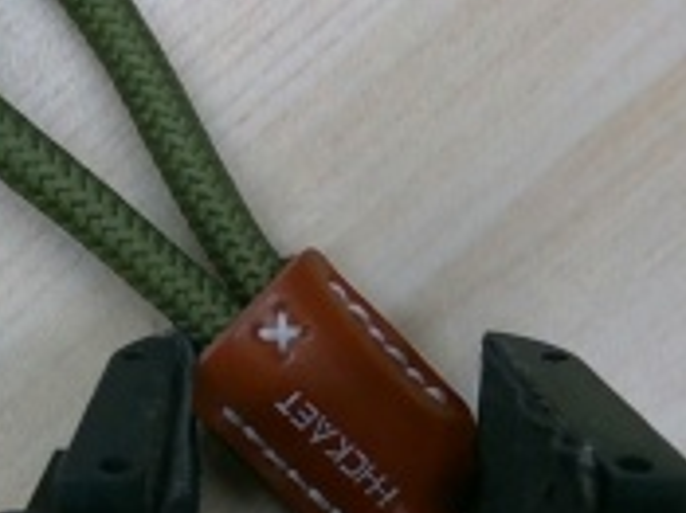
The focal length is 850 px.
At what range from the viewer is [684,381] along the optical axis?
128mm

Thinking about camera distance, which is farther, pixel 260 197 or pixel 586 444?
pixel 260 197

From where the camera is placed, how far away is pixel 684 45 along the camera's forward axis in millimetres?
129

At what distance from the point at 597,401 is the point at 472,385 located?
0.132ft

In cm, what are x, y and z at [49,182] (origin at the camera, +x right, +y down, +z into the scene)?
(-3.5, -0.9, 10.0)

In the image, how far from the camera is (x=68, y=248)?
10.8 cm

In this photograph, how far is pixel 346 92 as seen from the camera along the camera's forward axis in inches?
4.62

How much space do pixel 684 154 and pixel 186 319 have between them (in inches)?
3.00

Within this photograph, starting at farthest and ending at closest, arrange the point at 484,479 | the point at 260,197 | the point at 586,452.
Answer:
1. the point at 260,197
2. the point at 484,479
3. the point at 586,452

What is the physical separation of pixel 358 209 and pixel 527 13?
1.42 inches

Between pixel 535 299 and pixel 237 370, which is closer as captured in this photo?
pixel 237 370

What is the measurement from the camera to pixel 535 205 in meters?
0.123

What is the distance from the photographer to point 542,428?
79 millimetres

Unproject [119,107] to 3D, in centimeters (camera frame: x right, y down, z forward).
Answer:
(-2.9, -1.9, 11.0)

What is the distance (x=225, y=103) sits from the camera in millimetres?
114

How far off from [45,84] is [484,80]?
2.31 inches

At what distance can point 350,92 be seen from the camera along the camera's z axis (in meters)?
0.117

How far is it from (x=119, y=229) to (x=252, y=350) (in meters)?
0.022

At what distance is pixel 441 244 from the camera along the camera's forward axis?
120 mm

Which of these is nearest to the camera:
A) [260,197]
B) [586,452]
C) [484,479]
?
[586,452]

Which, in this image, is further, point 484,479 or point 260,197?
point 260,197

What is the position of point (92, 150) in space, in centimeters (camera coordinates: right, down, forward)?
(-3.3, -1.4, 10.9)

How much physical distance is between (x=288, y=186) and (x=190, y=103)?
0.017 m
